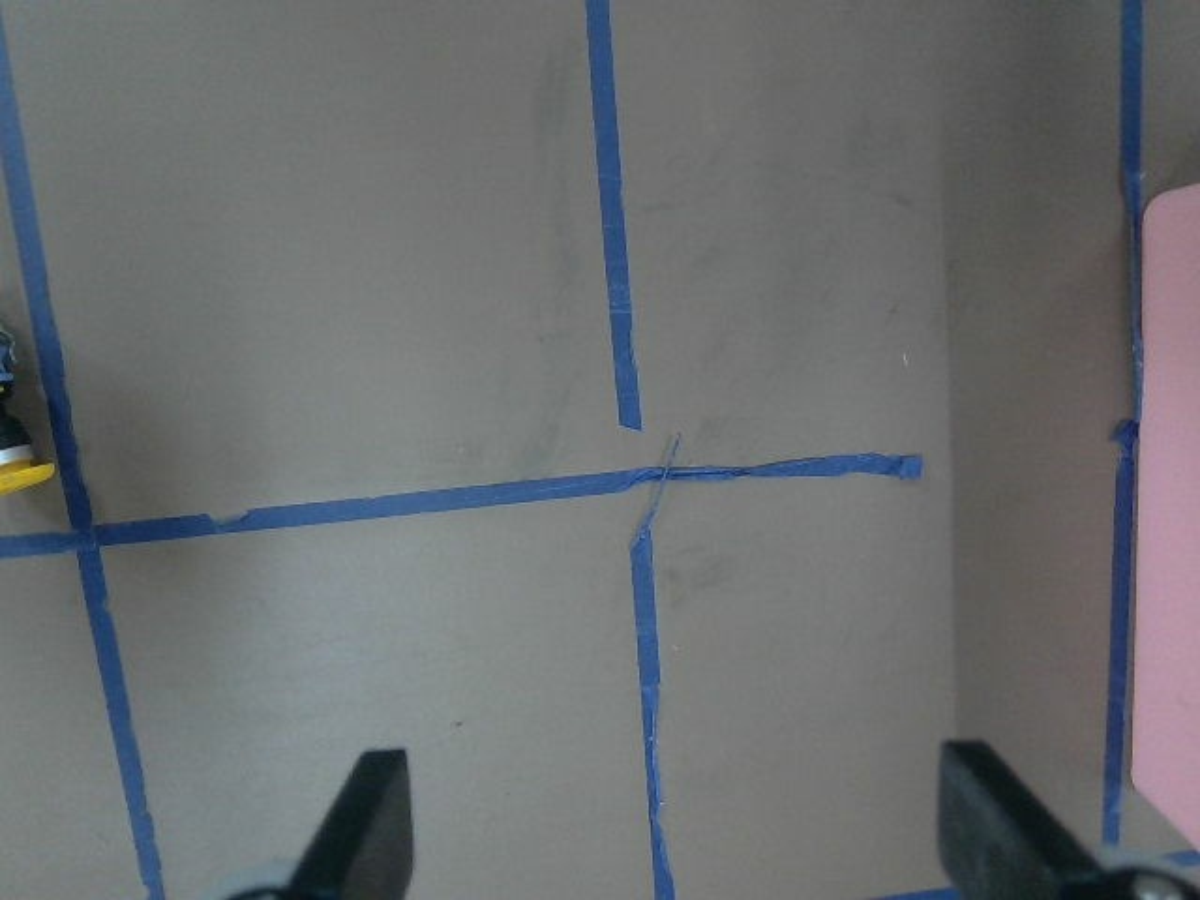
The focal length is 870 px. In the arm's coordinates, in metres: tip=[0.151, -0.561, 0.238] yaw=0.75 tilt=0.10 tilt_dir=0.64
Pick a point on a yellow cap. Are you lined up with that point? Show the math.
Yellow cap: pixel (23, 473)
Spot straight below the gripper: (583, 521)
Gap right in the image ≈ -0.225 m
Gap up in the image ≈ 0.034 m
Image right, in the arm's axes = (cos(yaw), sin(yaw)) = (cos(0.75), sin(0.75)) = (0.732, 0.682)
Image up, in the arm's axes = (-sin(yaw), cos(yaw)) = (-0.682, 0.732)
Move = gap right * image right + gap up * image up = -0.225 * (0.732, 0.682) + 0.034 * (-0.682, 0.732) = (-0.188, -0.129) m
New position = tip + move = (0.151, -0.561) + (-0.188, -0.129) = (-0.037, -0.690) m
Distance to move = sqrt((-0.188)^2 + (-0.129)^2) = 0.228 m
Lined up (within 0.02 m)? 0.228 >= 0.02, so no
